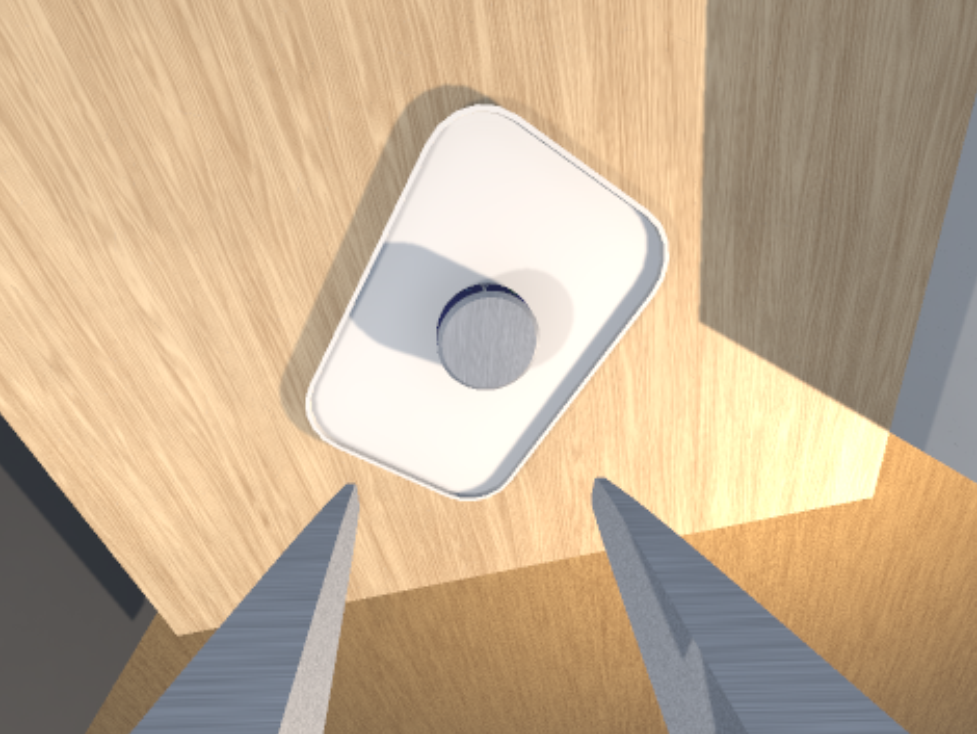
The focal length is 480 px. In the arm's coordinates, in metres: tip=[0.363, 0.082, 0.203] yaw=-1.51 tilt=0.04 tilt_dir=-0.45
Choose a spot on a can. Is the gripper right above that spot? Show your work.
Can: at (487, 337)
Going straight down, the gripper lands at: (445, 291)
Gap right in the picture ≈ 0.031 m
Gap up in the picture ≈ -0.030 m
Picture right, in the arm's axes = (cos(yaw), sin(yaw)) = (cos(-1.51), sin(-1.51)) = (0.061, -0.998)
Picture up, in the arm's axes = (-sin(yaw), cos(yaw)) = (0.998, 0.061)
Move = gap right * picture right + gap up * picture up = 0.031 * (0.061, -0.998) + (-0.030) * (0.998, 0.061) = (-0.028, -0.033) m
Target = tip + move = (0.363, 0.082) + (-0.028, -0.033) = (0.335, 0.049) m
Length of the move = sqrt((-0.028)^2 + (-0.033)^2) = 0.043 m
Lined up (within 0.02 m)? 0.043 >= 0.02, so no
